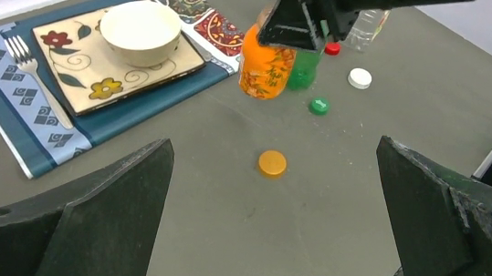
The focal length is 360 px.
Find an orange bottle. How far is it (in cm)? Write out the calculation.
Location: (265, 66)
Edge pixels: (242, 45), (293, 62)
Span in pixels = sqrt((293 - 242)^2 + (62 - 45)^2) = 54 px
True span: about 6.1 cm
Depth = focal length * true span / span in pixels = 360 * 6.1 / 54 = 40.7 cm
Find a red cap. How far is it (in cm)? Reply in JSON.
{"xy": [332, 50], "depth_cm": 66.7}
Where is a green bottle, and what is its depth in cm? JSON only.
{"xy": [304, 72], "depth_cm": 56.8}
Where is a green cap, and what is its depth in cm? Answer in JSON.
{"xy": [319, 105], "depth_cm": 57.0}
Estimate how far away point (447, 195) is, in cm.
8.8
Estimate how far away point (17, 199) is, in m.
0.418
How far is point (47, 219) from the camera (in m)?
0.071
